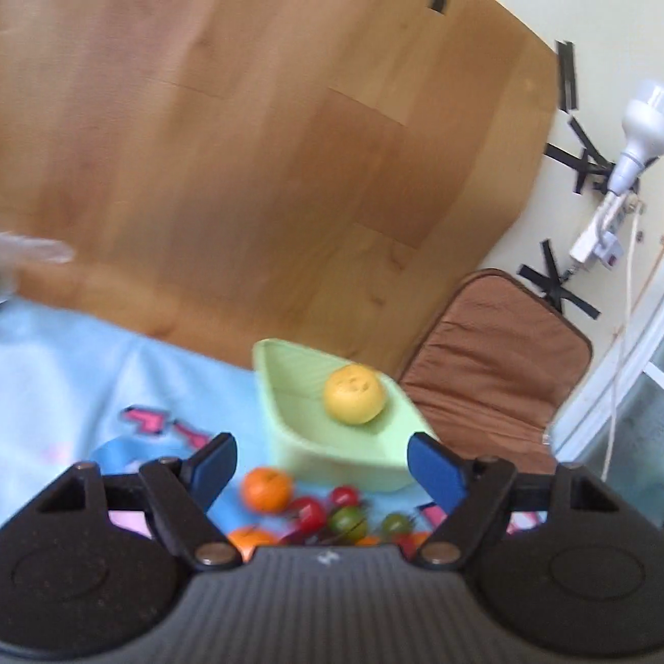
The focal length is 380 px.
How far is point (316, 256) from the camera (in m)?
0.420
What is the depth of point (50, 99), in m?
0.260
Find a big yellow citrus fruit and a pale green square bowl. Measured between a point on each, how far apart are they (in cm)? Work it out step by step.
Big yellow citrus fruit: at (353, 401), depth: about 38.3 cm
Pale green square bowl: at (318, 449), depth: about 26.5 cm
Offset in the image plane: about 3.8 cm
Depth offset = 38.3 - 26.5 = 11.8 cm
Straight-line distance = sqrt(offset in the image plane^2 + depth offset^2) = sqrt(3.8^2 + 11.8^2) = 12.4 cm
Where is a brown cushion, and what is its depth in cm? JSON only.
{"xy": [496, 368], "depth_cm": 53.2}
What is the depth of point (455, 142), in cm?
35.4
